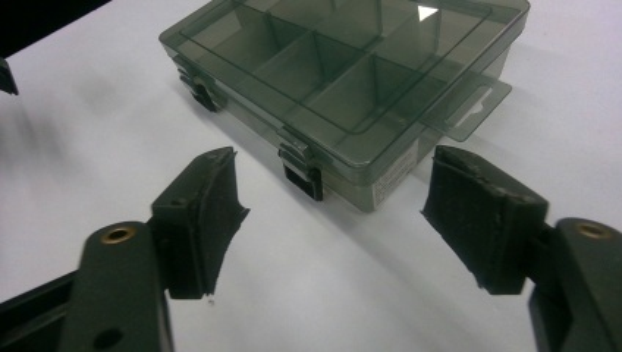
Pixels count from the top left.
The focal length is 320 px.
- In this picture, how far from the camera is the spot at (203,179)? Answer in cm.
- 8.1 centimetres
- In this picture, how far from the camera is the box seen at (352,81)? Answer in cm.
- 17.3 centimetres
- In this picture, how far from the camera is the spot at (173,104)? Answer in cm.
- 25.9 centimetres
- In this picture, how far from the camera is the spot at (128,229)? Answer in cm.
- 7.0 centimetres
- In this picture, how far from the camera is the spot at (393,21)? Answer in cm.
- 23.2 centimetres
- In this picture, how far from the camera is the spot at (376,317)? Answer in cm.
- 13.6 centimetres
